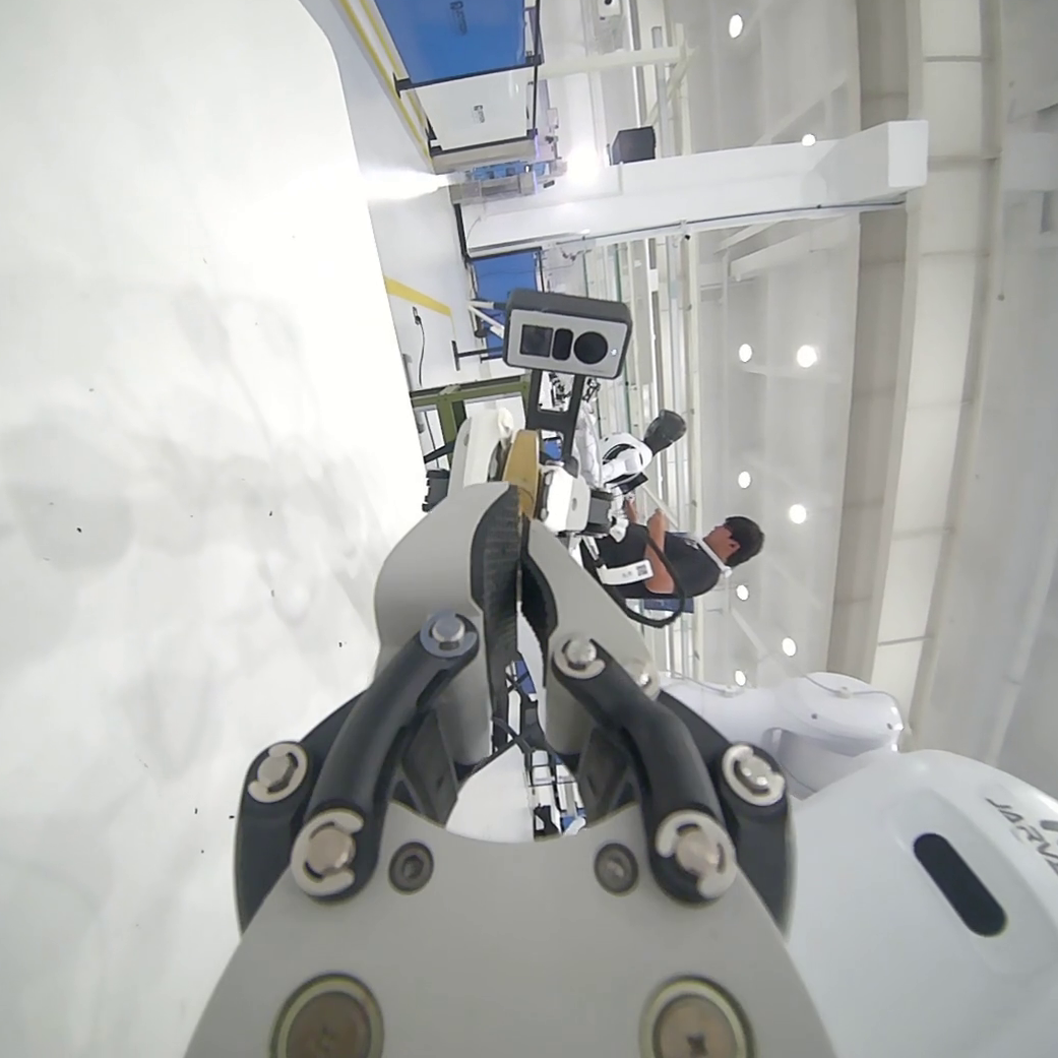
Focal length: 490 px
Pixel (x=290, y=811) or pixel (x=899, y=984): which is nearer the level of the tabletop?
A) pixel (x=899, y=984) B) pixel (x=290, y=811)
B
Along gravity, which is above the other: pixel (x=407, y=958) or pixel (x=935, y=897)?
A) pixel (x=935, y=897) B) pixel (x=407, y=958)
A
